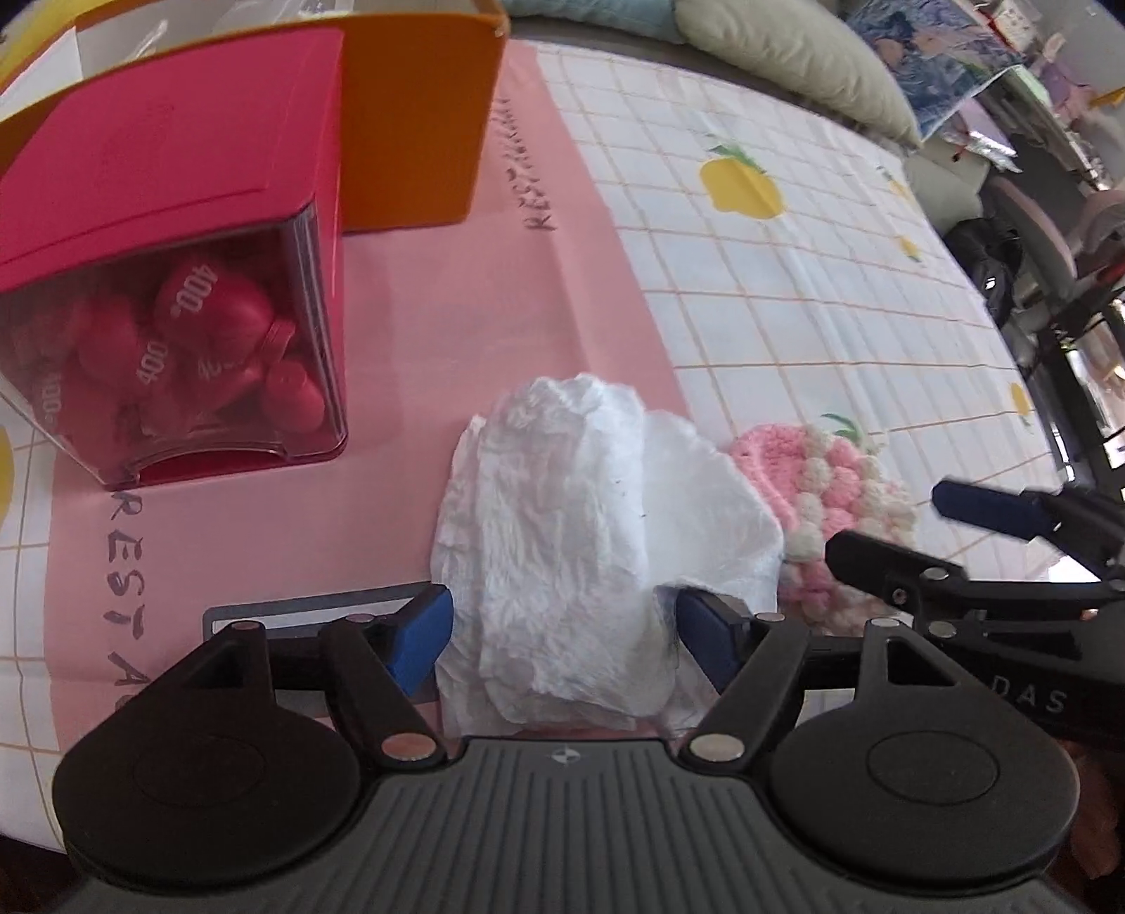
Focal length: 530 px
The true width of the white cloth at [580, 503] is 0.109 m.
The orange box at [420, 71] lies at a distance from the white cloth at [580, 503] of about 0.173 m.
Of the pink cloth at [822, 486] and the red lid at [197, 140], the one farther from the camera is the pink cloth.
